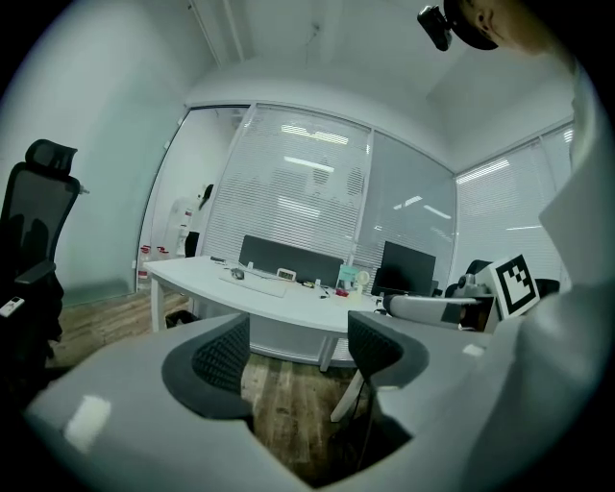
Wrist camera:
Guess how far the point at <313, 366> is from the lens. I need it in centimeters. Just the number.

110

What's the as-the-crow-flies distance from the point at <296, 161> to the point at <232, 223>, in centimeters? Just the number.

77

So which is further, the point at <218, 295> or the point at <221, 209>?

point at <221, 209>

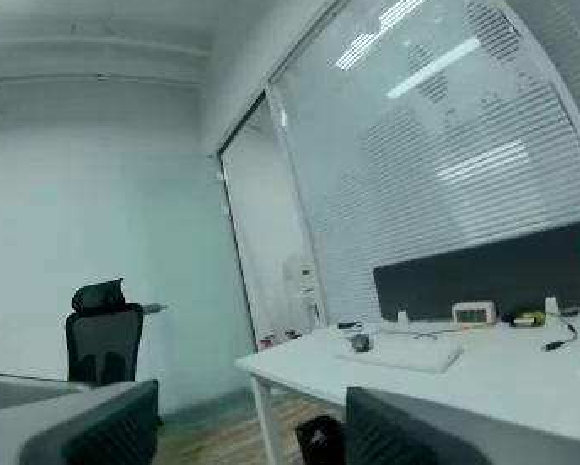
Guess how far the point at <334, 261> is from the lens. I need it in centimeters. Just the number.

134

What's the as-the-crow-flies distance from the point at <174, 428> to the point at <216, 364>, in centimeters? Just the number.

61

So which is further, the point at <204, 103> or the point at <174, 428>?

point at <204, 103>

